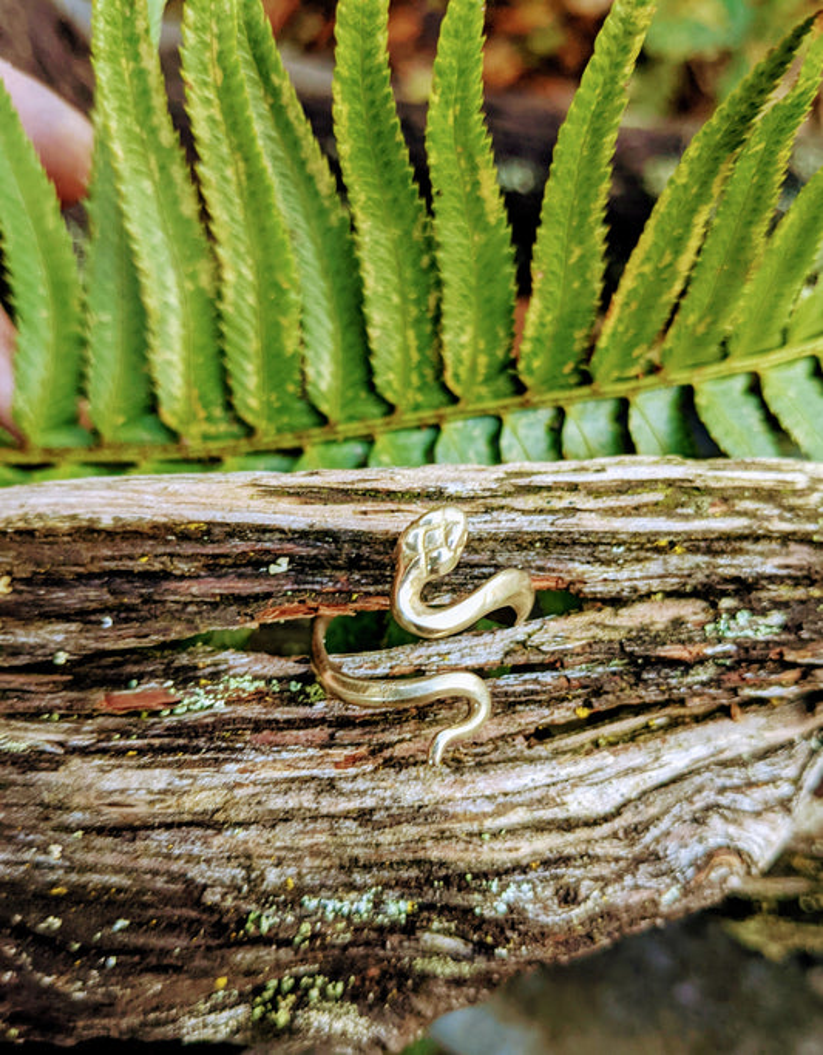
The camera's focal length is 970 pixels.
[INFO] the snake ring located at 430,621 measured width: 1.9 centimeters
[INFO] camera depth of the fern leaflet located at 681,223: 10.3 centimeters
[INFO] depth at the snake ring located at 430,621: 8.9 centimeters
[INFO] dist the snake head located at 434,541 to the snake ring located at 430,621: 0.7 centimeters
